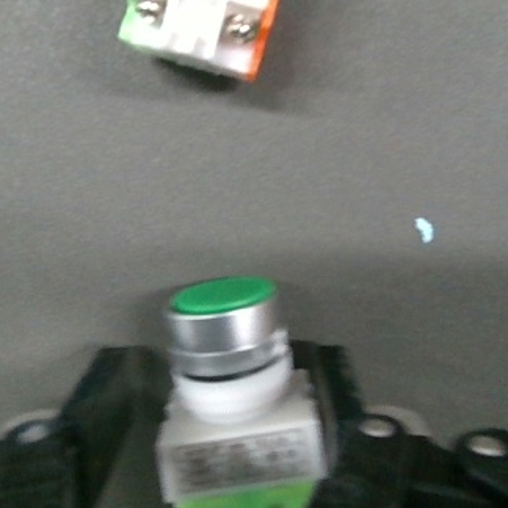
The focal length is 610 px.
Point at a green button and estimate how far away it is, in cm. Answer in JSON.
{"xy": [220, 295], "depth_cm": 14.0}
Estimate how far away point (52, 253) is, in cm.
15.9
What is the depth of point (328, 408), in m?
0.13
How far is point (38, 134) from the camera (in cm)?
15.7
